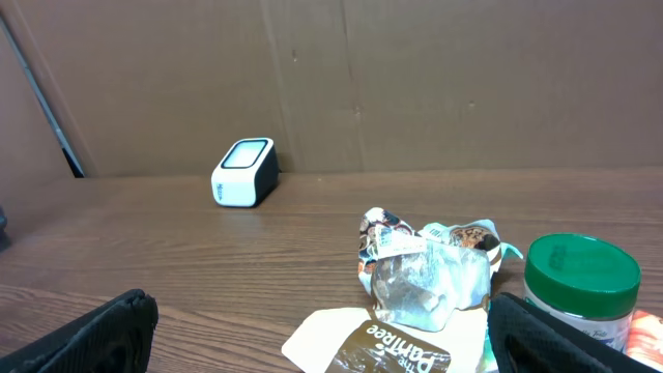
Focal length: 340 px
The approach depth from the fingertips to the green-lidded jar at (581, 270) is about 0.112 meters.
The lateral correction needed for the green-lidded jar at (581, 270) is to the right.
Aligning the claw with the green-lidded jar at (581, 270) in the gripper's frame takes 0.173 meters to the right and 0.077 meters down.
